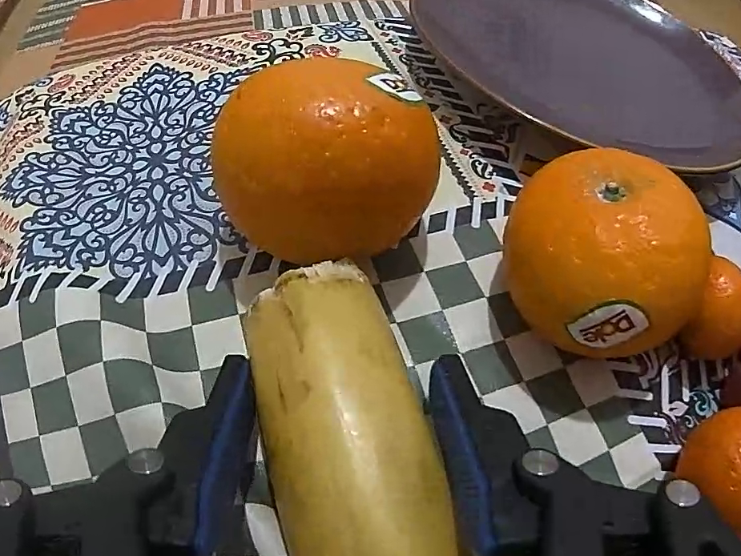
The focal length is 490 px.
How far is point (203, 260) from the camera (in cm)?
15.9
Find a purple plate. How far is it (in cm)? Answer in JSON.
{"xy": [586, 58], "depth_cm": 22.7}
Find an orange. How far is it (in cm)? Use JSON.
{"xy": [324, 148], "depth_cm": 11.7}
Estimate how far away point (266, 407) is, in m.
0.106
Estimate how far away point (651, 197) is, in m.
0.110
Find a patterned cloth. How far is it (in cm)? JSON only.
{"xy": [13, 300], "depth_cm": 13.2}
